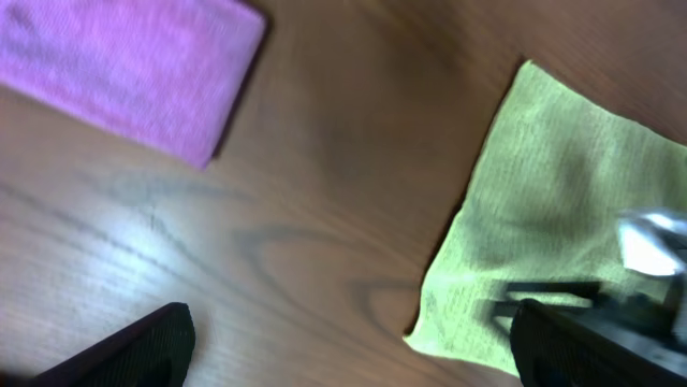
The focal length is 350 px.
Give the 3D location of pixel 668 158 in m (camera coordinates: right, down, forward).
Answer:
(0.367, -0.041, 0.394)

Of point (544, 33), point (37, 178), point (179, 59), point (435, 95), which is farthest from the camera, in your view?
point (544, 33)

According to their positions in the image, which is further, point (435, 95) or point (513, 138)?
point (513, 138)

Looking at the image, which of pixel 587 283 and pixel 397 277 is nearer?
pixel 587 283

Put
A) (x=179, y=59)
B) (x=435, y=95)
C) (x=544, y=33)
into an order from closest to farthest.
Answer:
(x=179, y=59), (x=435, y=95), (x=544, y=33)

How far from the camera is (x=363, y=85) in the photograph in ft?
0.993

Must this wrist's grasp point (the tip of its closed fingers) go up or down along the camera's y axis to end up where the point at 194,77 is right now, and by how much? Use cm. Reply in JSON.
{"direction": "up", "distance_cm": 11.3}

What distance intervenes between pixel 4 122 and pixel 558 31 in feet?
1.566

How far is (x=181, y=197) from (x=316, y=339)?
16.9 cm

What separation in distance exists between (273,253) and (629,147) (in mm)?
395

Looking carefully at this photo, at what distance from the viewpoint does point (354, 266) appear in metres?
0.316

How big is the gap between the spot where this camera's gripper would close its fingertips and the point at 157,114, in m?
0.209

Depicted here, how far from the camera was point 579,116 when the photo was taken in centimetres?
35.9

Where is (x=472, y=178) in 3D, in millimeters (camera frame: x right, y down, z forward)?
(122, -15, 336)

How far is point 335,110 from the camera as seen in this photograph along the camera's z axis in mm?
299

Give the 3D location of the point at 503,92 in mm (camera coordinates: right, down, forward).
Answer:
(152, -98, 336)

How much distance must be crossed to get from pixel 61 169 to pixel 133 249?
78 millimetres

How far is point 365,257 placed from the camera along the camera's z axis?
1.042ft

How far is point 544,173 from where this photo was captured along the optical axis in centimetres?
35.5

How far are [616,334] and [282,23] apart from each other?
30.9 centimetres

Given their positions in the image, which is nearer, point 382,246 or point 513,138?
point 382,246

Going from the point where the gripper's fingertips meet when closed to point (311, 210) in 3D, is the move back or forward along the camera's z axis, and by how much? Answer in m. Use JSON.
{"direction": "forward", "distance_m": 0.207}

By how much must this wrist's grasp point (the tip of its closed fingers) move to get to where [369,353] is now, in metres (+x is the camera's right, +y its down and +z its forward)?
(0.023, 0.115, 0.231)

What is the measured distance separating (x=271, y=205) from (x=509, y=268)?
240mm

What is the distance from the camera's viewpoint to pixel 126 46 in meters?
0.229

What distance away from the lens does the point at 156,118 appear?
235 millimetres

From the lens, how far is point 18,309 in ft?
0.842
